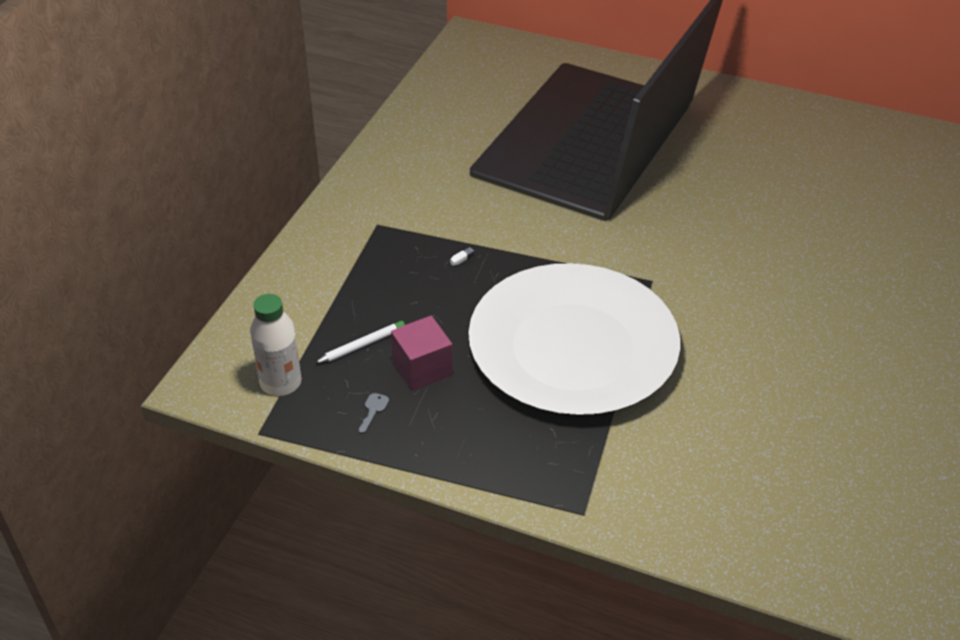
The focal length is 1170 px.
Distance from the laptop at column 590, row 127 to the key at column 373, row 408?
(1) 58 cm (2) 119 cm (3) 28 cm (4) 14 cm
1
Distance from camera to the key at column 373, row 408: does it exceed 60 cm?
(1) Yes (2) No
1
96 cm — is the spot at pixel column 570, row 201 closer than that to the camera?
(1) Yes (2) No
2
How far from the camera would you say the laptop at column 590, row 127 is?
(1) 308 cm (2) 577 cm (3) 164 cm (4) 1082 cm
3
